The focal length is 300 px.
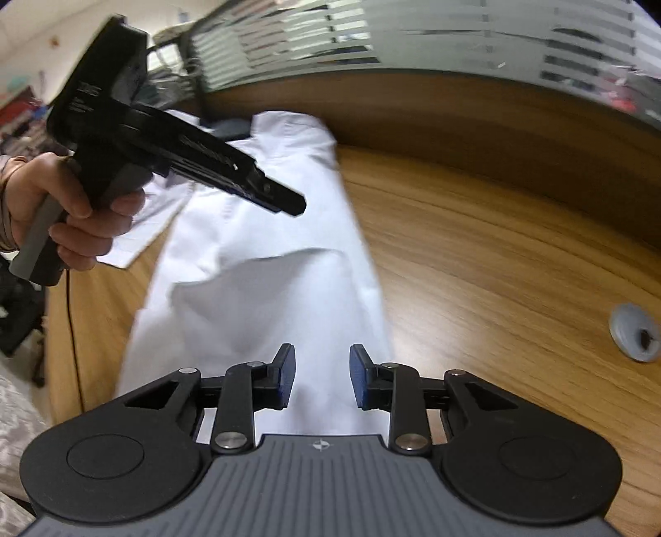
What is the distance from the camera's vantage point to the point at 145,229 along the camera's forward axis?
45.5cm

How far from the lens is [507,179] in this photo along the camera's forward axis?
323mm

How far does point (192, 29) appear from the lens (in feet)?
1.744

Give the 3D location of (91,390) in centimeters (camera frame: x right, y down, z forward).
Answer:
(-22.8, 11.0, 23.6)

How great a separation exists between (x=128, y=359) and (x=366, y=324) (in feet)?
0.676

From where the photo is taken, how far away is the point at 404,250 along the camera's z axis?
27.4 centimetres

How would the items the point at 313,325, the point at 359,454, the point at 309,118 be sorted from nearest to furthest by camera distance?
the point at 359,454
the point at 313,325
the point at 309,118

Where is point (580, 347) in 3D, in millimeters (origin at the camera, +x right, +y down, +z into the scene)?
(188, 47, 160)

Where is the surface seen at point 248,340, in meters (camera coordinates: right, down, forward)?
(-0.049, 0.041, 0.211)

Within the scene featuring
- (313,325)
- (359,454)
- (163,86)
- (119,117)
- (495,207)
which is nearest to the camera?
(359,454)

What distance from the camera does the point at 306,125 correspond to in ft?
1.467

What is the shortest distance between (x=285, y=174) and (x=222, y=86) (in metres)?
0.486

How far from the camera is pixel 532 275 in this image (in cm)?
21.6

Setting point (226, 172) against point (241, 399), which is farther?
point (226, 172)

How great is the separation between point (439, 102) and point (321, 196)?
0.207 metres

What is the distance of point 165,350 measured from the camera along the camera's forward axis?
0.742 feet

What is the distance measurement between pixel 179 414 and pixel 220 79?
0.789 metres

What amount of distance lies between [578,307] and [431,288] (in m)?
0.128

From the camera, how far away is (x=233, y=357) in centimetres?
20.6

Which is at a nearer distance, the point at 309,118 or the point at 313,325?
the point at 313,325

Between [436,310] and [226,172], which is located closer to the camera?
[226,172]

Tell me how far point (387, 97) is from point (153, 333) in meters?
0.410

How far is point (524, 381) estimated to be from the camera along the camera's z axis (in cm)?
16.2
